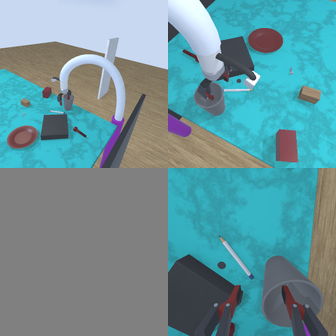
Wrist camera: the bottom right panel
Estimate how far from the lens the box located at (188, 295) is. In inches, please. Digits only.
9.0
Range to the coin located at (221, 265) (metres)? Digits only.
0.241
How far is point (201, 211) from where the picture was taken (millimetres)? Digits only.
206
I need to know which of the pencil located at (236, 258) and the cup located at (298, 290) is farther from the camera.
pencil
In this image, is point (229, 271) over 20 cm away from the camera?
yes
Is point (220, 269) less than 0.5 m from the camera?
yes
